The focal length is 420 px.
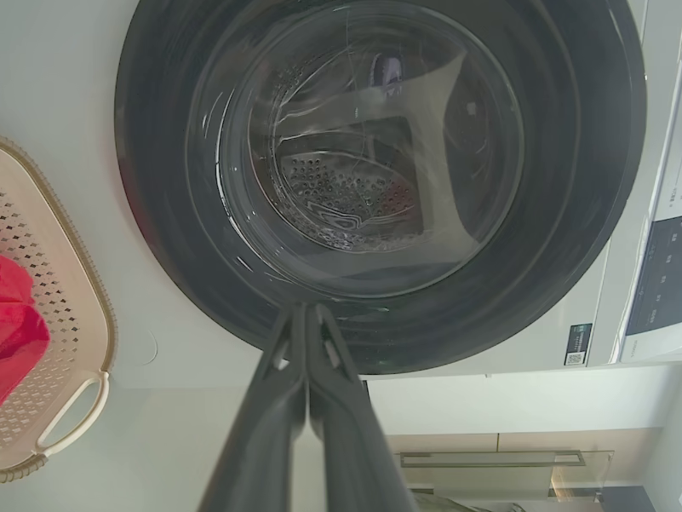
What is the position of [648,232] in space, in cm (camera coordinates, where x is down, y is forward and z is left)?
(-2.3, 43.7, -30.5)

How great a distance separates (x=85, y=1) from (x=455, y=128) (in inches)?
12.36

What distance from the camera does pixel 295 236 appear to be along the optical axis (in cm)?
43.2

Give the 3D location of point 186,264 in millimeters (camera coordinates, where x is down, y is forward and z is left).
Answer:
(9, 383, 145)

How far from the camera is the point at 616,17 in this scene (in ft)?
0.974

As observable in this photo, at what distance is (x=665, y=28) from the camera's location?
342 millimetres

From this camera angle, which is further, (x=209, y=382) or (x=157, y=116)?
(x=209, y=382)

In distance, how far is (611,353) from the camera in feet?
1.698

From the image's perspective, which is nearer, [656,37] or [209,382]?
[656,37]

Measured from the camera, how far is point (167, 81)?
31.0cm

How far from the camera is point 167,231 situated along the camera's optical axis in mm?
364

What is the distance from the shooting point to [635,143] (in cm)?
33.3

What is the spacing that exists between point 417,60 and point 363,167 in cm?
10.2

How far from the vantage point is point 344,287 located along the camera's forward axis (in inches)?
17.59

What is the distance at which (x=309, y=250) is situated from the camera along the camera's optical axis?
1.442ft

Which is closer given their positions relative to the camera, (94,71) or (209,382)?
(94,71)

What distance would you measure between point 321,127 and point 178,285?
0.204m

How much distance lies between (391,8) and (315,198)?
0.174m

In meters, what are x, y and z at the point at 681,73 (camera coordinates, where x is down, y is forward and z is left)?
(-0.150, 0.362, -0.280)

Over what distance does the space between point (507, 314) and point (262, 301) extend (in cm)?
24.0

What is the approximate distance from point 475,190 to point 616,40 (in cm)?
14.6
